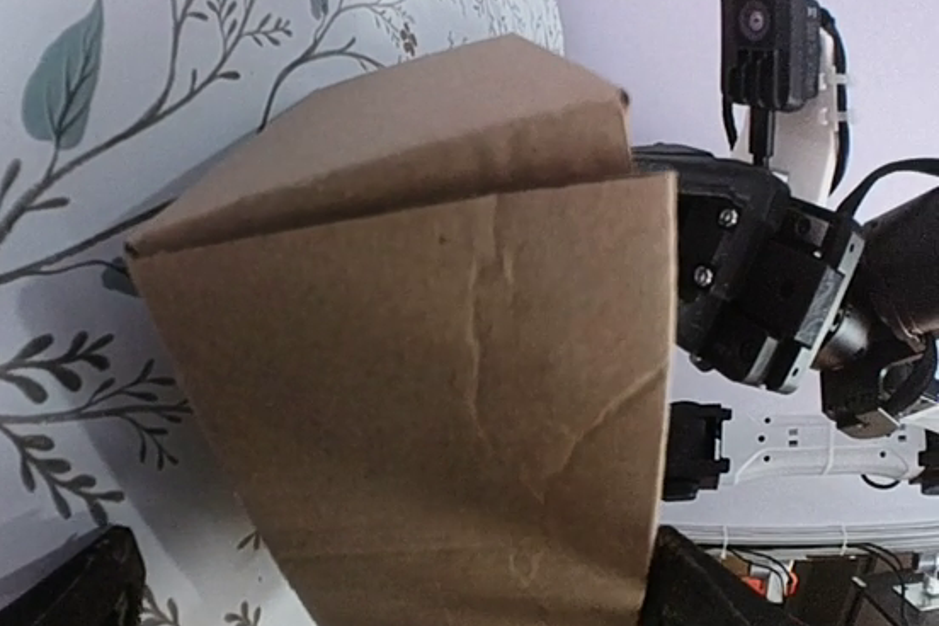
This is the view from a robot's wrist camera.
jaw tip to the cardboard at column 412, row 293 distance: 60 millimetres
